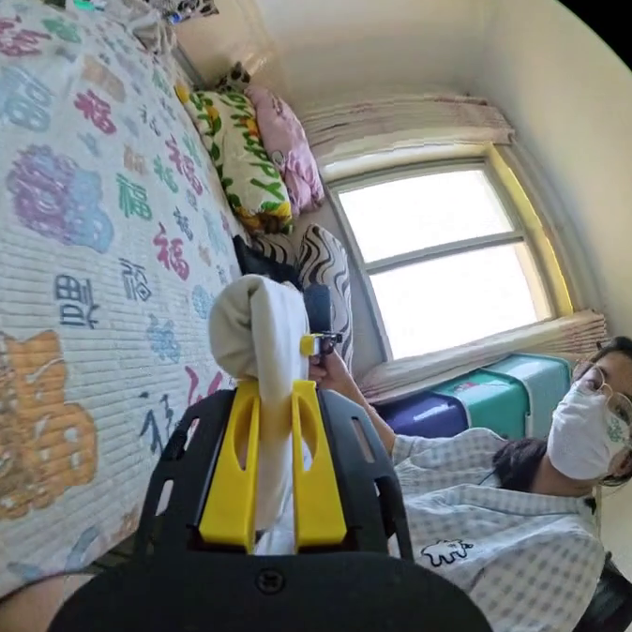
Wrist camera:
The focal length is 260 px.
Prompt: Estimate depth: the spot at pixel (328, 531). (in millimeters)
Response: 52 mm

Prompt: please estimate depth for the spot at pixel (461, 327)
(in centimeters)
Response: 191.1 cm

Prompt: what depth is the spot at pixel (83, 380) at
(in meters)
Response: 0.216 m

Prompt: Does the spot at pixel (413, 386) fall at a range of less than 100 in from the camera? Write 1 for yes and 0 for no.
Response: 1

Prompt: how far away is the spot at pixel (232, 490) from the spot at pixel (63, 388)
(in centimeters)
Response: 27.2 cm

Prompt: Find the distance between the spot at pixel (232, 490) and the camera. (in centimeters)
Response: 6.0 cm

